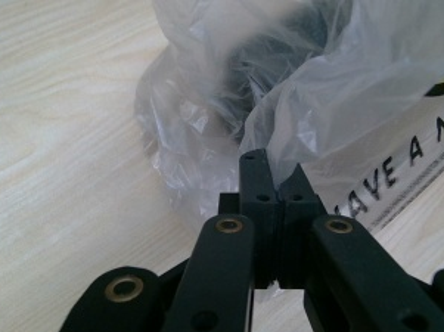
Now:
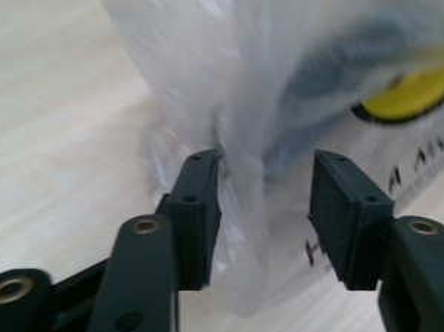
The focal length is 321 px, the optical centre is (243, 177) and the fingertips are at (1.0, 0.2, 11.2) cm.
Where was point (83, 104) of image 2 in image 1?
[69, 50]
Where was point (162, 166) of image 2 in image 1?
[163, 124]
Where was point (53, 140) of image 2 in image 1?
[33, 92]
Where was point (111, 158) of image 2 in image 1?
[102, 115]
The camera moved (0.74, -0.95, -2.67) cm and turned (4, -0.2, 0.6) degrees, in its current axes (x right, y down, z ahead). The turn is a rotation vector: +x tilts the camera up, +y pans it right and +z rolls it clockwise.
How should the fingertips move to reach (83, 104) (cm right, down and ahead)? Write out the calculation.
Same point in image 1: (69, 50)
Lens distortion: small
Without the rotation = (69, 50) rotated by (-4, 0.2, -0.6) degrees = (73, 77)
Shift in y = 77 − 104 = -27 px
Pixels from centre = 77 − 177 = -100 px
Depth = (focal length × move down − pixels from centre × move ahead) ÷ shift = (321 × (-0.95) − (-100) × (-2.67)) ÷ (-27) = (-304.95 − 267) ÷ (-27) = -571.95 ÷ (-27) = 21.2 cm
Right of the camera ≈ -10.7 cm
Down from the camera ≈ -4.9 cm
Offset = (right, down, depth) − fingertips = (-10.7, -4.9, 21.2) − (1.0, 0.2, 11.2) = (-11.7, -5.1, 10.0) cm
Between the fingers? no
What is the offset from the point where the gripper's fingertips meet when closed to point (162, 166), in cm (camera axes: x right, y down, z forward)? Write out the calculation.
Same point in image 1: (163, 124)
Lens distortion: small
Without the rotation = (163, 124) rotated by (-4, 0.2, -0.6) degrees = (164, 148)
Shift in y = 148 − 166 = -18 px
Pixels from centre = 148 − 177 = -29 px
Depth = (focal length × move down − pixels from centre × move ahead) ÷ shift = (321 × (-0.95) − (-29) × (-2.67)) ÷ (-18) = (-304.95 − 77.43) ÷ (-18) = -382.38 ÷ (-18) = 21.2 cm
Right of the camera = (x − centre x) × depth ÷ focal length = (162 − 243) × 21.2 ÷ 321 = -5.3 cm
Down from the camera = (y − centre y) × depth ÷ focal length = (166 − 177) × 21.2 ÷ 321 = -0.7 cm
Offset = (right, down, depth) − fingertips = (-5.3, -0.7, 21.2) − (1.0, 0.2, 11.2) = (-6.3, -0.9, 10.0) cm
Between the fingers? no
